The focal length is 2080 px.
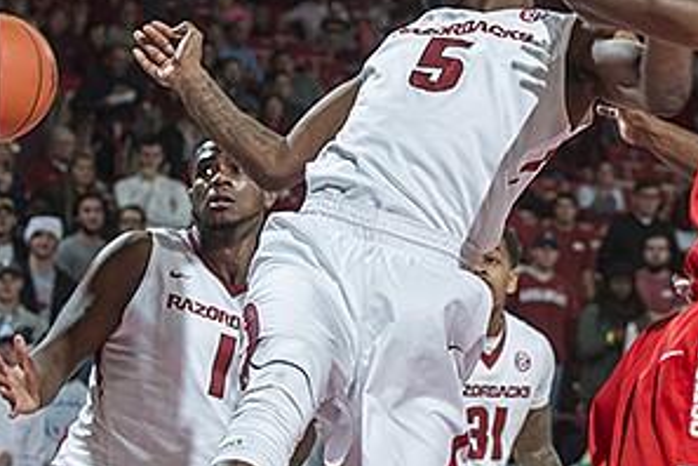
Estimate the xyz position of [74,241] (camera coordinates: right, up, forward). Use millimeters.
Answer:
(-1790, -55, 13732)

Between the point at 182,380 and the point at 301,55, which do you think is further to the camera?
the point at 301,55

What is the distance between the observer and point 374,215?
5.55m

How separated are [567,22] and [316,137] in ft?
2.59

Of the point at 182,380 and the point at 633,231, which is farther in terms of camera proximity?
the point at 633,231

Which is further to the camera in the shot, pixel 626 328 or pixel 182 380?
pixel 626 328

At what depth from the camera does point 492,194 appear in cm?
570

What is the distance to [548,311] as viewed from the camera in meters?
14.8

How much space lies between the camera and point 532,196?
1774 centimetres

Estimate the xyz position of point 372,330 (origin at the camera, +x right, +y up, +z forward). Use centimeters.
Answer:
(6, -25, 538)

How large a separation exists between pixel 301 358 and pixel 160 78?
122cm

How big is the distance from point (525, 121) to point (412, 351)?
2.45 ft

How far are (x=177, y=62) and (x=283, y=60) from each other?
12025 mm

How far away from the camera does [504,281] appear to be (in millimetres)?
8094

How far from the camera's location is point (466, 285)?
5.57 meters

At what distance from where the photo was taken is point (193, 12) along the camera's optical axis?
19387 millimetres

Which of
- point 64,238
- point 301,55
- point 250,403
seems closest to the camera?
point 250,403

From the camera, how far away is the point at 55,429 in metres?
12.4

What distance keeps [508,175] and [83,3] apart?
1332 cm

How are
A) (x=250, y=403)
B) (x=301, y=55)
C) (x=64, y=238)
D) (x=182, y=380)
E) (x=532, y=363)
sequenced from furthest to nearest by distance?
1. (x=301, y=55)
2. (x=64, y=238)
3. (x=532, y=363)
4. (x=182, y=380)
5. (x=250, y=403)

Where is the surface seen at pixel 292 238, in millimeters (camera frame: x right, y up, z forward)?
(-148, -16, 5491)

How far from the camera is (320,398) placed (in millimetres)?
5261

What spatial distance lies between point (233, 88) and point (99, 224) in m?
3.76
